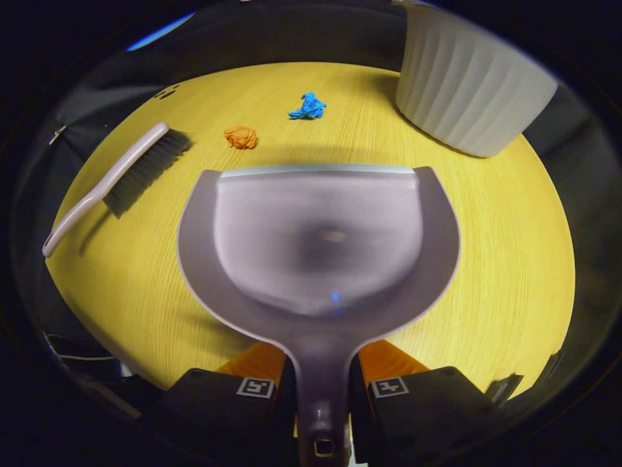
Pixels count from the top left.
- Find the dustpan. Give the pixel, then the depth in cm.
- (320,240), 16.1 cm
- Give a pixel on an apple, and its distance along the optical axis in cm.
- not in the image
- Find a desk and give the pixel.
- (488,272)
